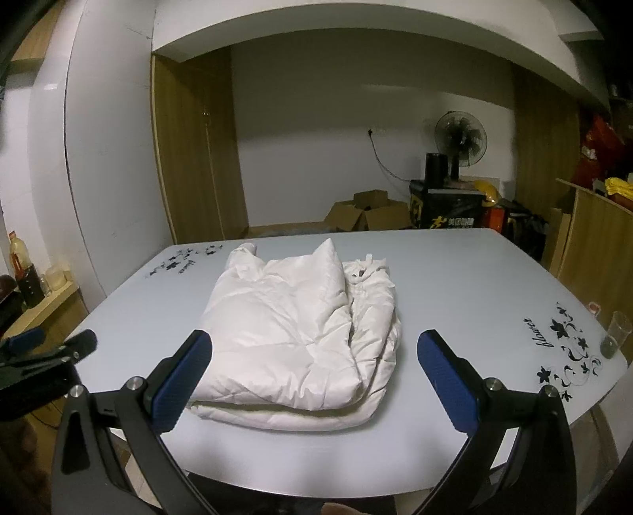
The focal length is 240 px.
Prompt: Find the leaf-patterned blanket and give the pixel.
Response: not in view

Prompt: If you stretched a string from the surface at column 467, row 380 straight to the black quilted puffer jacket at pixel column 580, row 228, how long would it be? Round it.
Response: not in frame

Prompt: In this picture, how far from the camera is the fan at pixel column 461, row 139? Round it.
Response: 1.3 m

